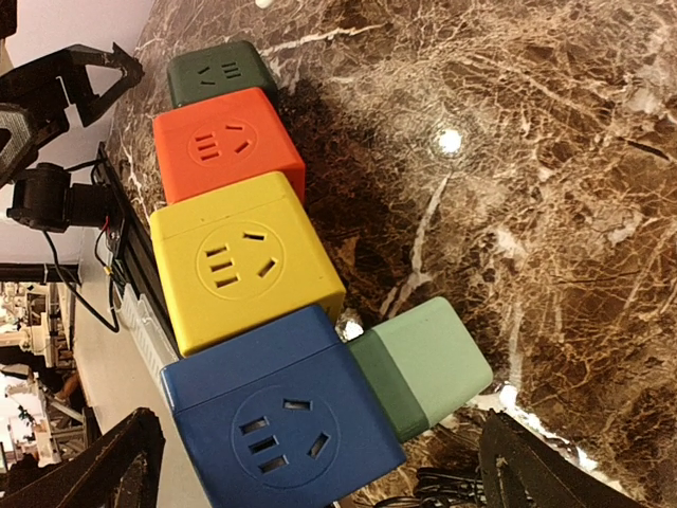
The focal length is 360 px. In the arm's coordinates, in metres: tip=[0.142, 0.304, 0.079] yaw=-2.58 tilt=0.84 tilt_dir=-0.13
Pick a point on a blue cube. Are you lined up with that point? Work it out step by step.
Blue cube: at (282, 423)
Spot straight below the gripper: (331, 438)
Error right in the picture ≈ -0.012 m
Error up in the picture ≈ 0.004 m
Picture right, in the arm's axes = (cos(yaw), sin(yaw)) = (cos(-2.58), sin(-2.58)) = (-0.846, -0.533)
Picture up, in the arm's axes = (-sin(yaw), cos(yaw)) = (0.533, -0.846)
Move = error right · picture right + error up · picture up = -0.012 · (-0.846, -0.533) + 0.004 · (0.533, -0.846) = (0.012, 0.003) m
Goal = tip + move = (0.142, 0.304) + (0.012, 0.003) = (0.154, 0.307) m
Distance to move = √(0.012² + 0.003²) = 0.012 m
Lined up (within 0.02 m)? 0.012 < 0.02, so yes
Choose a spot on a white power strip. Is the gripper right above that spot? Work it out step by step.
White power strip: at (151, 341)
Spot straight below the gripper: (331, 438)
Error right in the picture ≈ -0.312 m
Error up in the picture ≈ -0.027 m, ignoring height (the point only appears above the landing spot because of the viewpoint)
Picture right, in the arm's axes = (cos(yaw), sin(yaw)) = (cos(-2.58), sin(-2.58)) = (-0.846, -0.533)
Picture up, in the arm's axes = (-sin(yaw), cos(yaw)) = (0.533, -0.846)
Move = error right · picture right + error up · picture up = -0.312 · (-0.846, -0.533) + (-0.027) · (0.533, -0.846) = (0.250, 0.189) m
Goal = tip + move = (0.142, 0.304) + (0.250, 0.189) = (0.392, 0.493) m
Distance to move = √(0.250² + 0.189²) = 0.313 m
Lined up (within 0.02 m)? 0.313 ≥ 0.02, so no
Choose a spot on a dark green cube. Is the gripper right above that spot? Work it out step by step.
Dark green cube: at (203, 74)
Spot straight below the gripper: (331, 438)
Error right in the picture ≈ -0.098 m
Error up in the picture ≈ 0.154 m
Picture right, in the arm's axes = (cos(yaw), sin(yaw)) = (cos(-2.58), sin(-2.58)) = (-0.846, -0.533)
Picture up, in the arm's axes = (-sin(yaw), cos(yaw)) = (0.533, -0.846)
Move = error right · picture right + error up · picture up = -0.098 · (-0.846, -0.533) + 0.154 · (0.533, -0.846) = (0.165, -0.078) m
Goal = tip + move = (0.142, 0.304) + (0.165, -0.078) = (0.307, 0.226) m
Distance to move = √(0.165² + (-0.078)²) = 0.183 m
Lined up (within 0.02 m)? 0.183 ≥ 0.02, so no
